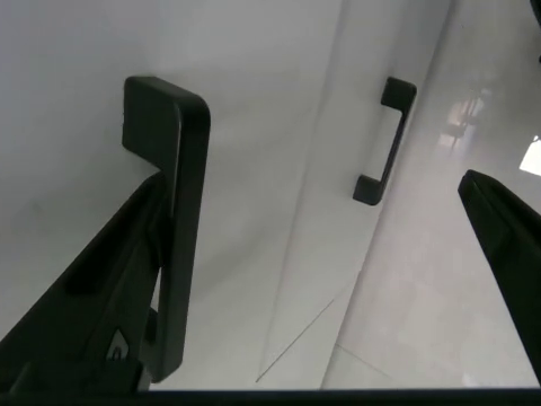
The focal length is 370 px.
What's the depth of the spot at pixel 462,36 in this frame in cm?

~35.8 cm.

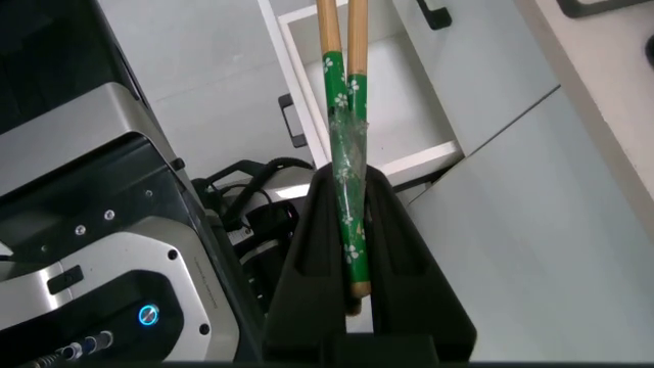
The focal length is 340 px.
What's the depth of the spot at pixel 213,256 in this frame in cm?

~26.3 cm.

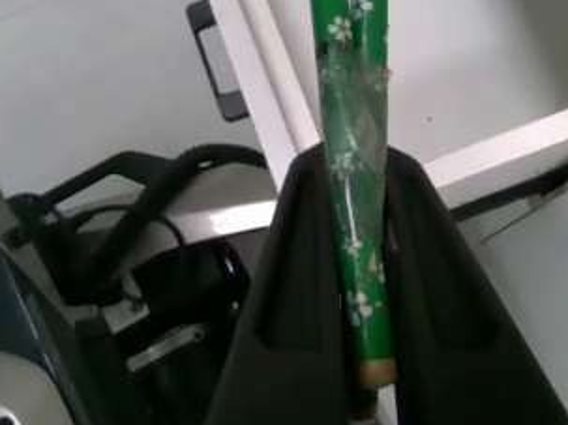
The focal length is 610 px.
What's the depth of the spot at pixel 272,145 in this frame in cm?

~33.9 cm.

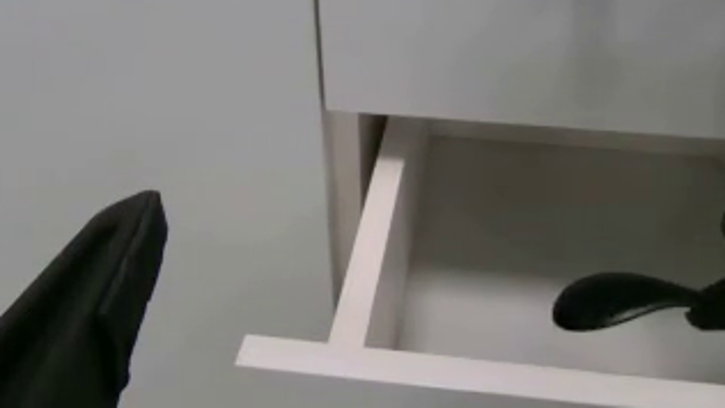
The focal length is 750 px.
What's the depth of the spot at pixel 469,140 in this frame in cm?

~67.7 cm.

